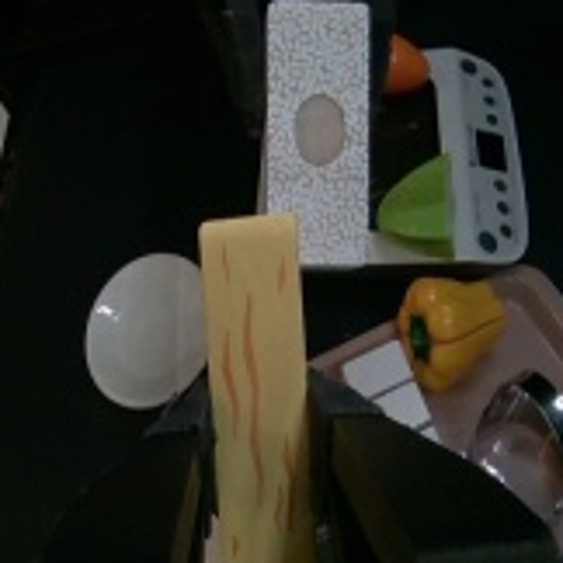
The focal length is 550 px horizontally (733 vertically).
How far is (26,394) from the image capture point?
1.276 feet

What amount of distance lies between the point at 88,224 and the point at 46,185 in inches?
2.52

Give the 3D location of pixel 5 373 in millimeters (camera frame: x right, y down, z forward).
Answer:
(-212, 53, 400)

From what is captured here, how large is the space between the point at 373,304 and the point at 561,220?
0.449ft

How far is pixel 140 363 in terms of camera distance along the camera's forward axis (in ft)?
1.277

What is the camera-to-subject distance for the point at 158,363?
1.272 ft

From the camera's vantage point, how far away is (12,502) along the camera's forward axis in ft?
1.154

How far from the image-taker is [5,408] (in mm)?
386

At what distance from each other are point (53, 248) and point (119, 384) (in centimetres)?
13.1

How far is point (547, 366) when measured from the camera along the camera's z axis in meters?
0.341

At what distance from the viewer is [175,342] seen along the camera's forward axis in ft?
1.289

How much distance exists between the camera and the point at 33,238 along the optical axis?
0.463 metres

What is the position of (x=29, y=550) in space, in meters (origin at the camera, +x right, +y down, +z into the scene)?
(-0.166, 0.133, 0.337)

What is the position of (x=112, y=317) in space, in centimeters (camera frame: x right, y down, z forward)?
(-12.9, 2.1, 40.8)

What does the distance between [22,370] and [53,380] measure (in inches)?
1.13

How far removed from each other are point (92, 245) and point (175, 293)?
0.093 metres

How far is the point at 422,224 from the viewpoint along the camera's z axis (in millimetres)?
349
